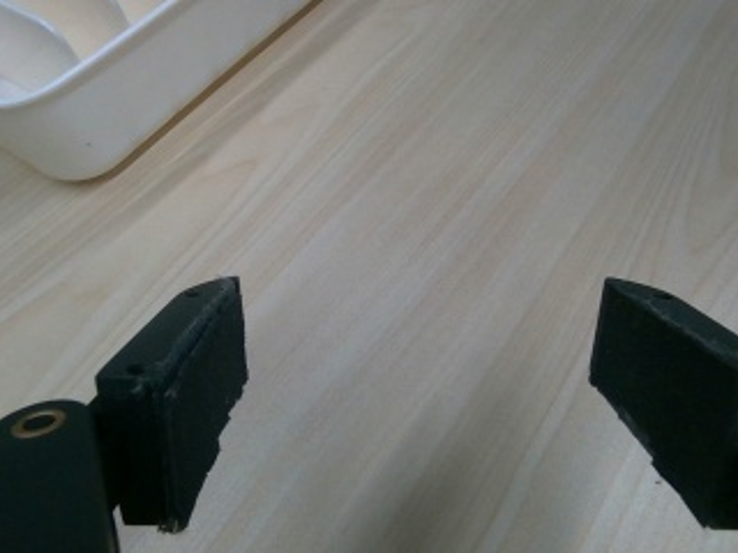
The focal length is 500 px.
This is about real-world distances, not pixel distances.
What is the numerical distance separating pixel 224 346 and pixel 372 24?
0.23 m

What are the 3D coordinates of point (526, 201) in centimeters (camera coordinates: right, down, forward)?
(6.2, -2.9, 19.5)

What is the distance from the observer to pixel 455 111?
22.4 centimetres

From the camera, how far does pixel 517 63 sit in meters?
0.24

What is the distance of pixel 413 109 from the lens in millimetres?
227

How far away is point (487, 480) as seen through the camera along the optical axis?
145 mm

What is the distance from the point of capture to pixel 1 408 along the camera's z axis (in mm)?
170

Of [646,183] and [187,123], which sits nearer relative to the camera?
[646,183]

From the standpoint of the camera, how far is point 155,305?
186 millimetres

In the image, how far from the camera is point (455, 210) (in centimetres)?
19.6

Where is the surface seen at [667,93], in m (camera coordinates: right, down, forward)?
(0.132, -0.081, 0.218)

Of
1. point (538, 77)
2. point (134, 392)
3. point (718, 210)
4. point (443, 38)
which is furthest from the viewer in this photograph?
point (443, 38)

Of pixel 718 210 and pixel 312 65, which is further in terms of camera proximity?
pixel 312 65

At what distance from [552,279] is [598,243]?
0.02m

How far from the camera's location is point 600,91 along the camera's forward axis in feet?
0.73

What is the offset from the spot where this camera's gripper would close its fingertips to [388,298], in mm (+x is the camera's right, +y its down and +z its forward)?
(-4, 0, 65)

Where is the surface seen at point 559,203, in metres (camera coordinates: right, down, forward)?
(0.074, -0.028, 0.193)

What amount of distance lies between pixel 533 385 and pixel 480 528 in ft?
0.15

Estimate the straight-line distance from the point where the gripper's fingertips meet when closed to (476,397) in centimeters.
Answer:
5.9

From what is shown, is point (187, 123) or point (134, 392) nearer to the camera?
point (134, 392)

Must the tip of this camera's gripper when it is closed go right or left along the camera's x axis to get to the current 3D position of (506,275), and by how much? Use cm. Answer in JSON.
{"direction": "right", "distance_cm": 3.8}

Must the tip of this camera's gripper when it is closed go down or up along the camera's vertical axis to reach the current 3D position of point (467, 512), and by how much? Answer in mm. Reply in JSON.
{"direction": "down", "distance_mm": 60}

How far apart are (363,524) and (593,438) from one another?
7.3 cm

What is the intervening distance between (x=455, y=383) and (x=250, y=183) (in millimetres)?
120

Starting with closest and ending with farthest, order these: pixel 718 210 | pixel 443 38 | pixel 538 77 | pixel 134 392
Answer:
pixel 134 392
pixel 718 210
pixel 538 77
pixel 443 38

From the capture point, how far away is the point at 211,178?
0.22m

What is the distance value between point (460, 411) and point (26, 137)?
0.19 meters
